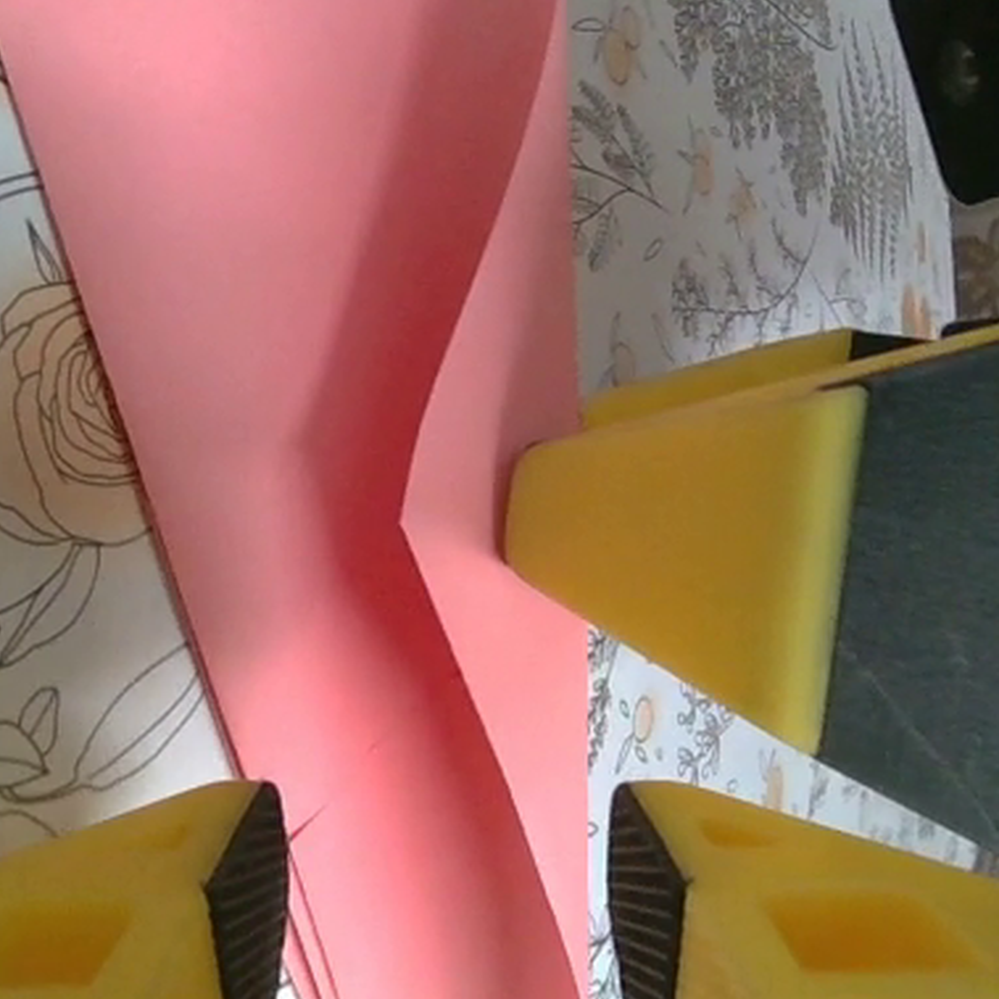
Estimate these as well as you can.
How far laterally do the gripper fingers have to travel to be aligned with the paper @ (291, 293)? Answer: 0.7in left.
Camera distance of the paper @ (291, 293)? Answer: Approximately 4.6in.
